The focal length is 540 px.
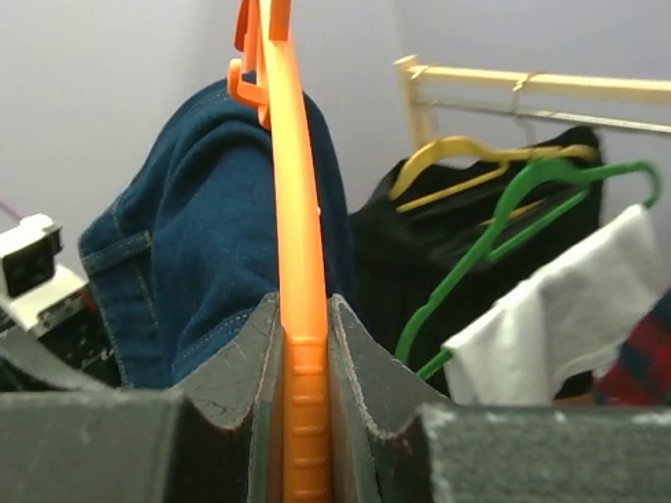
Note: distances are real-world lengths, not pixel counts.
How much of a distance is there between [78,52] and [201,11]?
190 mm

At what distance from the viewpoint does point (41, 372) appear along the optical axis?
0.336m

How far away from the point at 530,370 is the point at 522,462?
554mm

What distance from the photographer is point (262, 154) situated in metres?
0.248

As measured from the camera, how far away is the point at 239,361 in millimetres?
93

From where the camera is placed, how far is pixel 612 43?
68.0 centimetres

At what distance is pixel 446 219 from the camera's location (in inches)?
25.76

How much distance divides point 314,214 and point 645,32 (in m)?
0.688

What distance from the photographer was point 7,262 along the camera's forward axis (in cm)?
36.1

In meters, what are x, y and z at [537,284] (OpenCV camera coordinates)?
(0.204, 0.033, 0.555)

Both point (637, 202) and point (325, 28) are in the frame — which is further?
point (325, 28)

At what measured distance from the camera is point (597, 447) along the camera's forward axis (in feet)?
0.108

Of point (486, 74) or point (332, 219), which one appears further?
point (486, 74)

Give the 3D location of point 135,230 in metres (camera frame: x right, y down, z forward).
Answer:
(-0.128, -0.013, 0.339)

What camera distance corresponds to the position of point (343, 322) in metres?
0.114

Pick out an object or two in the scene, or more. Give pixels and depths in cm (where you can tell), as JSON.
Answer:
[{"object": "white cloth", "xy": [577, 310], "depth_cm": 59.4}, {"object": "orange hanger", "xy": [302, 310]}, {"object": "skirt", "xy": [192, 241], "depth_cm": 23.8}]

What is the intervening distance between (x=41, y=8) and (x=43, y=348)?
555 mm

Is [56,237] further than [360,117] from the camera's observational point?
No
